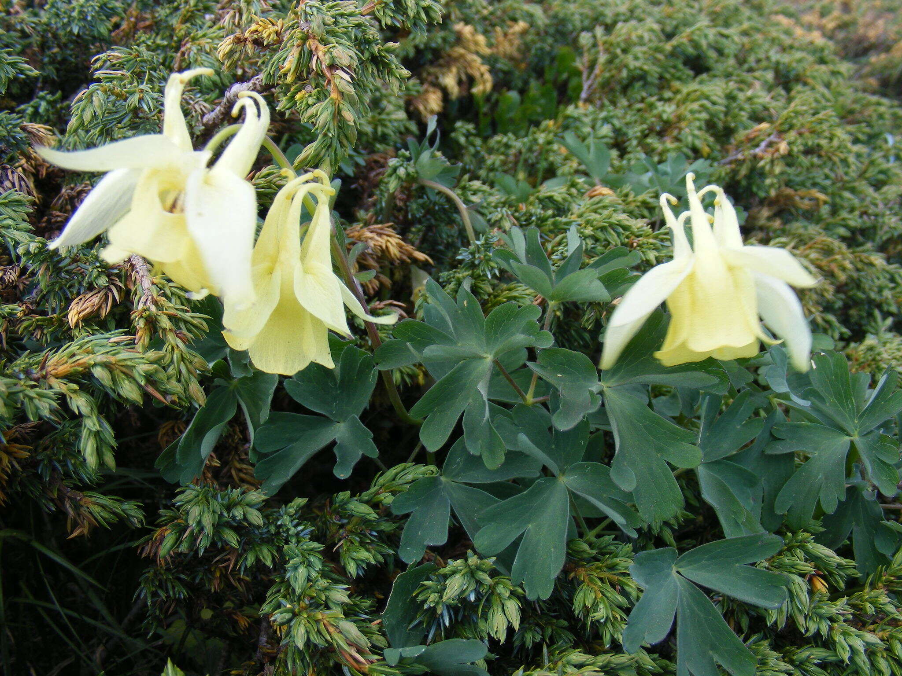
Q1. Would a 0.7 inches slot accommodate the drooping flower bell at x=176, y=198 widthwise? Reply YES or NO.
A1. NO

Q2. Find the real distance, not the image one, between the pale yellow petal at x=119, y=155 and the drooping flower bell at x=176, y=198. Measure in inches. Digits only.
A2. 0.5

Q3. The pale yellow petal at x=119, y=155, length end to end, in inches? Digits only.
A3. 1.1

